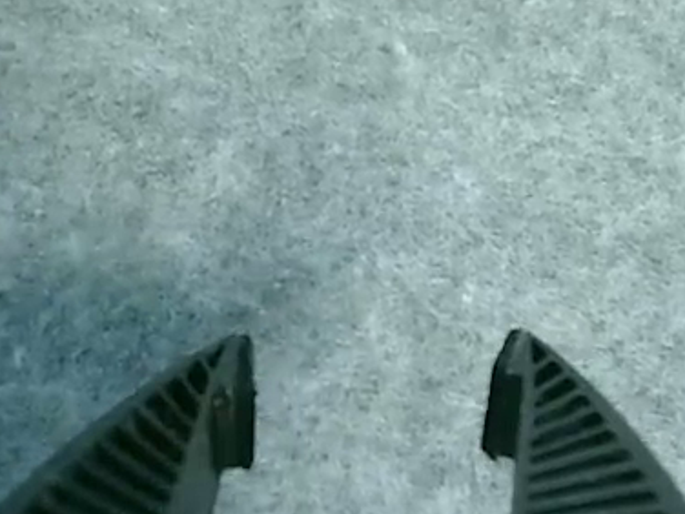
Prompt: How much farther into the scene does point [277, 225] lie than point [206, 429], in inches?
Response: 2.8 inches.

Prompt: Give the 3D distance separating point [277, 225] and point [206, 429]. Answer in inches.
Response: 3.1 inches.

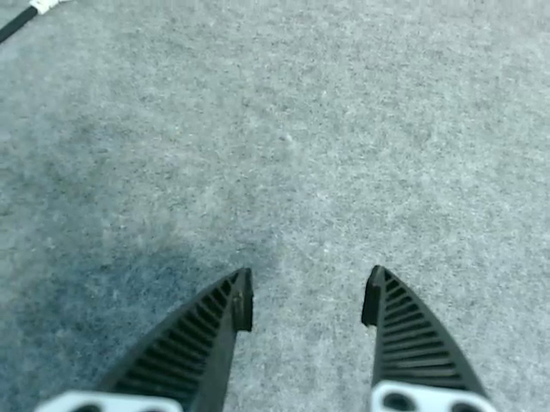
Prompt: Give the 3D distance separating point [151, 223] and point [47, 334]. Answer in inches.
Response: 2.4 inches.

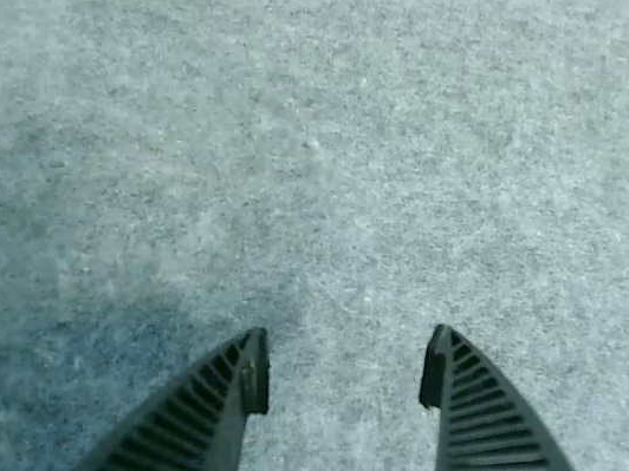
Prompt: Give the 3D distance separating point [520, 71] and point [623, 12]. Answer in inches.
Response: 3.3 inches.

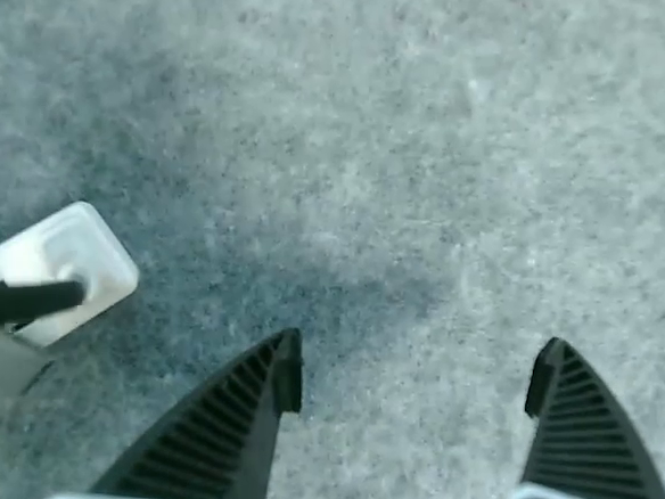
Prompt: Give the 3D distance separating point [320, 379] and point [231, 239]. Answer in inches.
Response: 2.0 inches.

